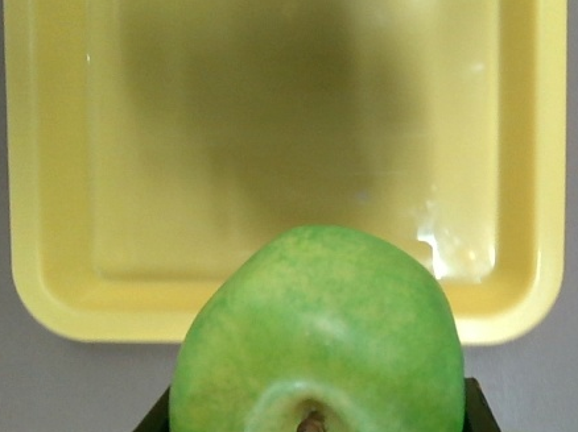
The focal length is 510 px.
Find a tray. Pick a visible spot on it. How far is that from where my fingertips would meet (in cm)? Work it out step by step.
Where the fingertips would meet: pixel (324, 395), depth ≈ 16.4 cm
Tray: pixel (289, 90), depth ≈ 26.1 cm
Forward = object depth − fingertip depth = 26.1 − 16.4 = 9.7 cm
Right of the fingertips ≈ -2.4 cm
Down from the fingertips ≈ -12.1 cm
Distance = √(forward² + right² + down²) = √(9.7² + (-2.4)² + (-12.1)²) = 15.7 cm
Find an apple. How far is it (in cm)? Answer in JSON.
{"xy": [317, 372], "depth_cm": 11.1}
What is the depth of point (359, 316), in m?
0.115
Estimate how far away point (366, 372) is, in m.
0.111
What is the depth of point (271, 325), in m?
0.113
